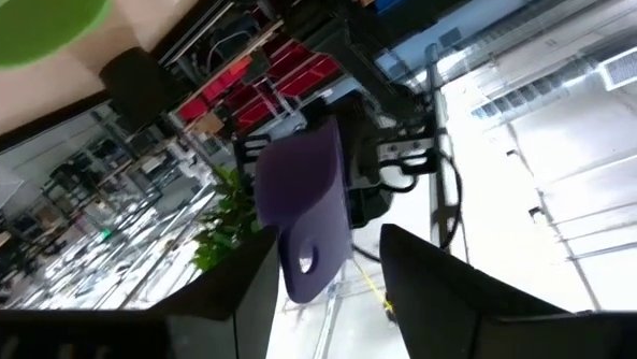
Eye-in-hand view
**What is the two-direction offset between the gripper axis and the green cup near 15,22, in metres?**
0.168 metres left / 0.070 metres up

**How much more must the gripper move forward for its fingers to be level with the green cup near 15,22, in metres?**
around 0.117 metres

